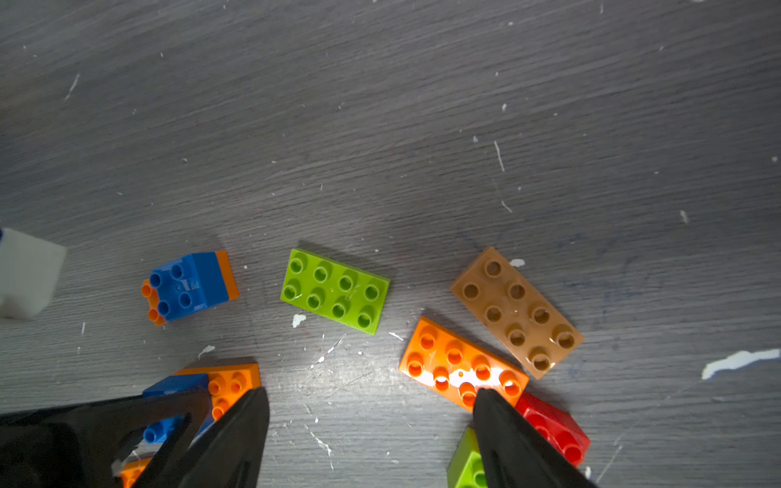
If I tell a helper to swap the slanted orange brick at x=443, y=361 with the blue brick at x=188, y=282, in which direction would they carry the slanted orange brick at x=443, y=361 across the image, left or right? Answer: left
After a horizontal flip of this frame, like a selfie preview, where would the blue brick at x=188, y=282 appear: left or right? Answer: right
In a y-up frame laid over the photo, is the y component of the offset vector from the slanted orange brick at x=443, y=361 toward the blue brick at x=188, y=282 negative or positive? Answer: positive
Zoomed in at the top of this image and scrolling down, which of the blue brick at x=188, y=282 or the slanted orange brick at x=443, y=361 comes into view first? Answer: the blue brick
